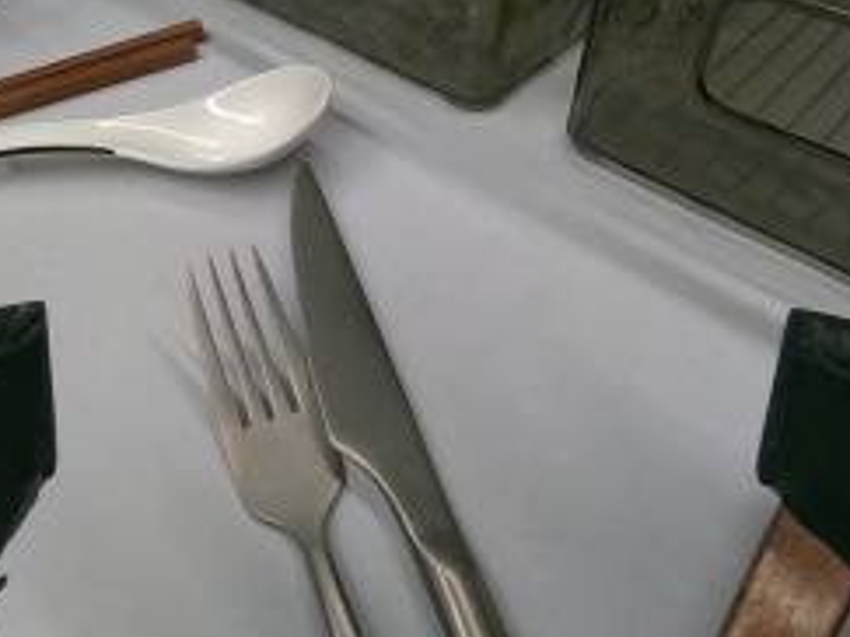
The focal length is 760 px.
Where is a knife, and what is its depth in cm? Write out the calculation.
Pixel: (369, 404)
Endpoints: (346, 455), (417, 425)
Span in the image = sqrt((417 - 346)^2 + (455 - 425)^2) = 77 px
Actual span ≈ 1.7 cm
Depth = focal length * actual span / span in the image = 760 * 1.7 / 77 = 16.8 cm
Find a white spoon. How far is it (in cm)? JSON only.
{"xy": [222, 134], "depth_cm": 22.7}
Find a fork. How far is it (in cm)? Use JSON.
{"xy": [285, 460], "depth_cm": 16.5}
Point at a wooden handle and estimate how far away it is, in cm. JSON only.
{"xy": [799, 589], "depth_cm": 13.0}
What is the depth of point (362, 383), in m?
0.175
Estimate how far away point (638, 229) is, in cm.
20.4
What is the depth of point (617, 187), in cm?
21.5
